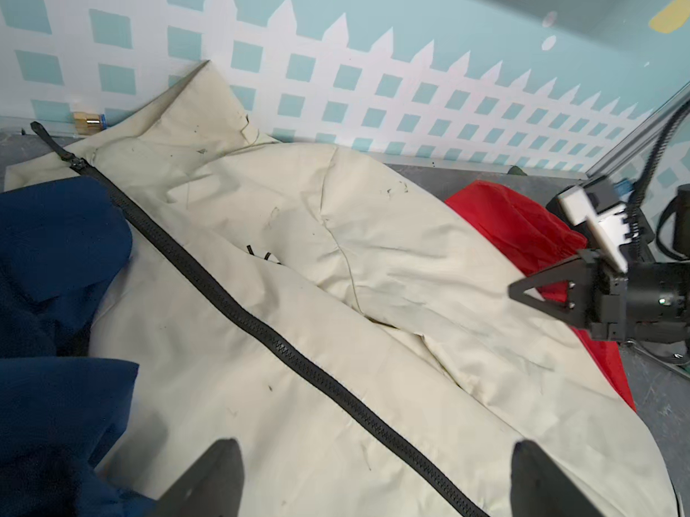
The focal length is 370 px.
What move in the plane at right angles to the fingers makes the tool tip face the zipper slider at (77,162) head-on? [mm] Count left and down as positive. [+269, -2]
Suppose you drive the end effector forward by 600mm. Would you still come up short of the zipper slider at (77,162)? nope
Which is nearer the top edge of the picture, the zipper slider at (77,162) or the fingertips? the zipper slider at (77,162)
